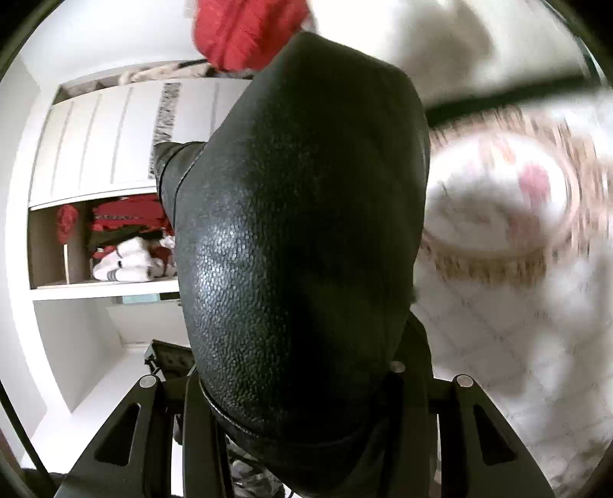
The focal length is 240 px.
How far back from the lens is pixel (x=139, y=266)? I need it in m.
Maybe 1.689 m.
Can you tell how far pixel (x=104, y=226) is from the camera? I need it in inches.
It's roughly 65.1 in from the lens.
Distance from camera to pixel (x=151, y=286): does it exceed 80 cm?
Yes.
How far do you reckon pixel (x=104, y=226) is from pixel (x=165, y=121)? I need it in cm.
They're about 114.9 cm apart.
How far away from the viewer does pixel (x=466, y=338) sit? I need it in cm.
It's 26.3 cm away.
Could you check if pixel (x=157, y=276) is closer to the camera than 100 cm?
No.
